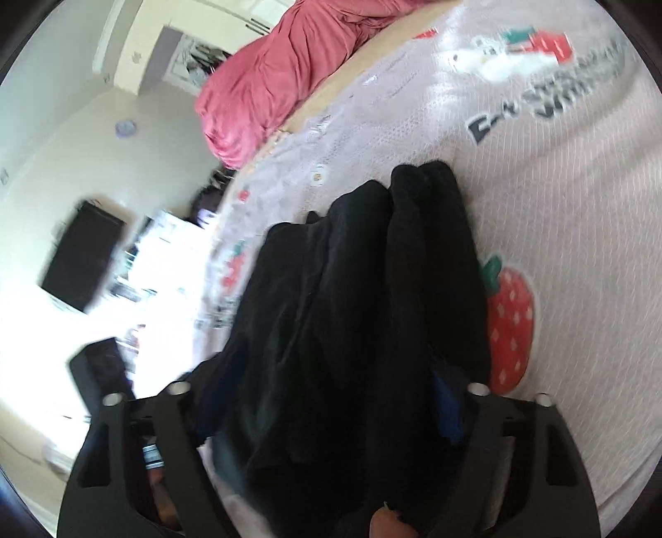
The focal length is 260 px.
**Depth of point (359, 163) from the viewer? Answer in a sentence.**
Point (359, 163) has a depth from the camera of 272 millimeters.

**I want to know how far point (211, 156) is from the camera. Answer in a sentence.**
The z-distance from the camera to point (211, 156) is 2343 millimeters.

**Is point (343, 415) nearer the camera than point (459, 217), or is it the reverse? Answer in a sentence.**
Point (343, 415) and point (459, 217) differ in depth, and the closer of them is point (343, 415).

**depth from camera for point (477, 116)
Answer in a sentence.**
Relative to the camera, point (477, 116) sits at a depth of 156 millimeters.

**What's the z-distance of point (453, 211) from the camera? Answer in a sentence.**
The distance between the camera and point (453, 211) comes out to 134 millimeters.

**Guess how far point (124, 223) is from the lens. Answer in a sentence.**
Point (124, 223) has a depth from the camera of 1501 millimeters.

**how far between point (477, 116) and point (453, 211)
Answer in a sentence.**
The Euclidean distance from point (477, 116) to point (453, 211) measures 110 millimeters.

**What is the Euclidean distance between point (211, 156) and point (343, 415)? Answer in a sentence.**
As the crow flies, point (211, 156) to point (343, 415) is 2900 millimeters.

